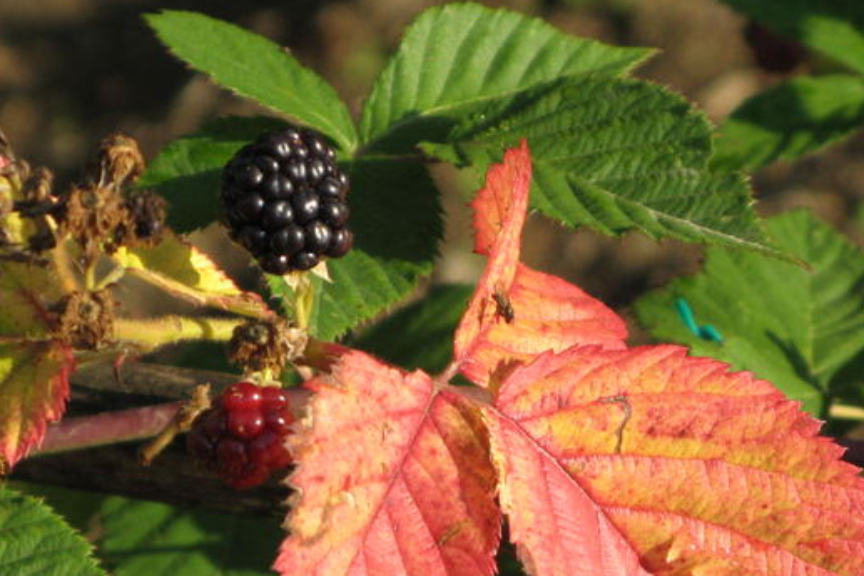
> The green leaf near (617, 161) and the pink tinged leaf near (692, 560): which of them is farther from the lens?
green leaf
> Quick check: width of the ripe black blackberry near (288, 201) (cm)?
2.0
